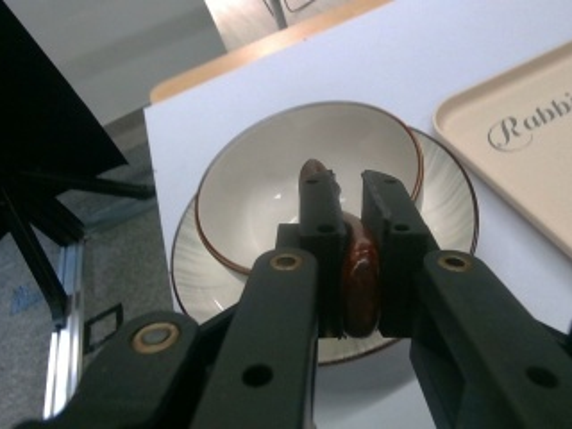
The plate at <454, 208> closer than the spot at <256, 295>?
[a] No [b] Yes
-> [a]
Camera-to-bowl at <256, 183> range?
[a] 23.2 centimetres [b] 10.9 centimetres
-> [a]
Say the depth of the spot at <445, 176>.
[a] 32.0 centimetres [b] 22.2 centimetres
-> [b]
